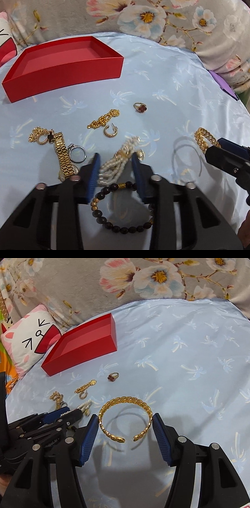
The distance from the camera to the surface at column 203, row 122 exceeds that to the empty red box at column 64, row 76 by 0.030 meters.
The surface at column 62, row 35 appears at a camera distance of 0.356 meters.
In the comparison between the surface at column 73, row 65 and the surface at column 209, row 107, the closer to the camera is the surface at column 73, row 65.
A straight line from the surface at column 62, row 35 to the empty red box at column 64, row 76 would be 0.392 meters long.
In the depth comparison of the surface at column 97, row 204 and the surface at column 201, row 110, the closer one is the surface at column 97, row 204.
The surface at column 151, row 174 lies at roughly 0.084 meters from the camera.
